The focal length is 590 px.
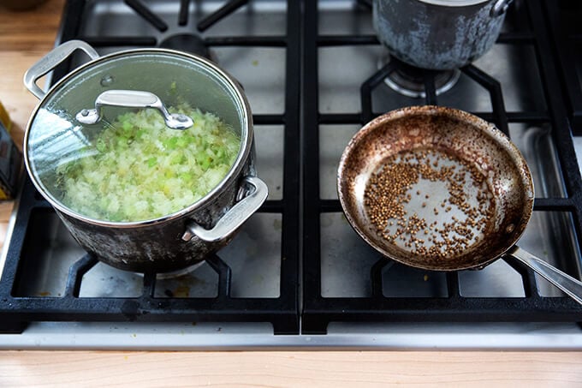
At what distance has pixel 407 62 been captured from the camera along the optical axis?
3.10ft

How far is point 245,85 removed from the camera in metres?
1.03

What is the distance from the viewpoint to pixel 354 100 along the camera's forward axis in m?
1.02

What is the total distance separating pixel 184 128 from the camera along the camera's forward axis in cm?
72

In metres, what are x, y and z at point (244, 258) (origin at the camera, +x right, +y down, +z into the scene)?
(-0.07, 0.09, 0.87)

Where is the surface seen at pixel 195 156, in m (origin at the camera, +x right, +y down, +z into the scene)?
(-0.12, -0.05, 0.75)

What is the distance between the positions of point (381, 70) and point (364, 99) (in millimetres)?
70

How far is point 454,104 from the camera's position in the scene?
39.6 inches

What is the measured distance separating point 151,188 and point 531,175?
1.77 ft

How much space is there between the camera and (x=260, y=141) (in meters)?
0.97

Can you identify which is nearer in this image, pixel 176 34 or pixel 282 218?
pixel 282 218

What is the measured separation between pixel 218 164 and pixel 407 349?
1.15ft

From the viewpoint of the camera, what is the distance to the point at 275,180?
0.94 m

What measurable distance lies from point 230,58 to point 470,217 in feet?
1.66

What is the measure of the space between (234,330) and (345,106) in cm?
43

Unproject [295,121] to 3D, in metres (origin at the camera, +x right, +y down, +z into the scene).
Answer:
(0.01, -0.11, 0.91)

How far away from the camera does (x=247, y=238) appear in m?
0.88

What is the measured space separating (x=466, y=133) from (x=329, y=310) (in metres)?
0.36

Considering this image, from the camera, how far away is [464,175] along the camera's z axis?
905 mm

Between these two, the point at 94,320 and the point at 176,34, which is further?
the point at 176,34

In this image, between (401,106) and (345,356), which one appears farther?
(401,106)
